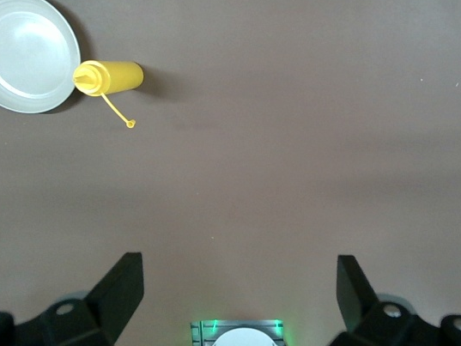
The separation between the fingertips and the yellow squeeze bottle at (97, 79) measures 36.9 centimeters.
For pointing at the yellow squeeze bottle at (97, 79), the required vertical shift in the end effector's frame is up.
